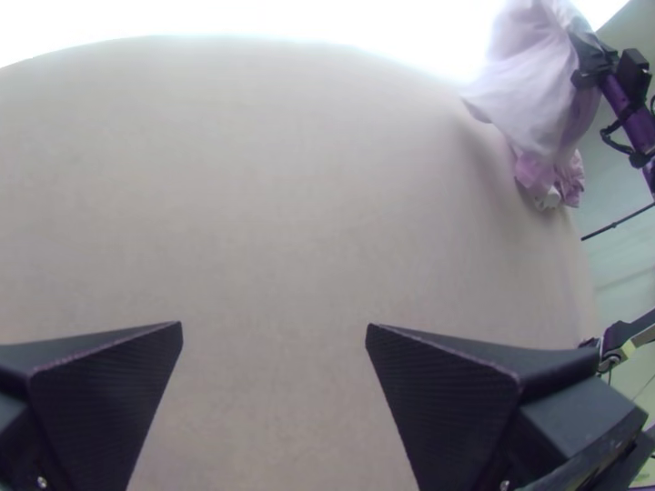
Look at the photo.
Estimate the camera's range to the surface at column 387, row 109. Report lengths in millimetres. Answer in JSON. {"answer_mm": 407}
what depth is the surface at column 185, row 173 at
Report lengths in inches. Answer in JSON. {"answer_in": 9.9}
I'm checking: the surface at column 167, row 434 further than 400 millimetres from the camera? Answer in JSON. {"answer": false}
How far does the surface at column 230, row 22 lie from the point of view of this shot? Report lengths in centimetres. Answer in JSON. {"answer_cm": 34.6}
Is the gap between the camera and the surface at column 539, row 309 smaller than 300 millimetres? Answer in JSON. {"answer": false}
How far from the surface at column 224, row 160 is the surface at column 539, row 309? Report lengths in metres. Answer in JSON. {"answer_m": 0.525}
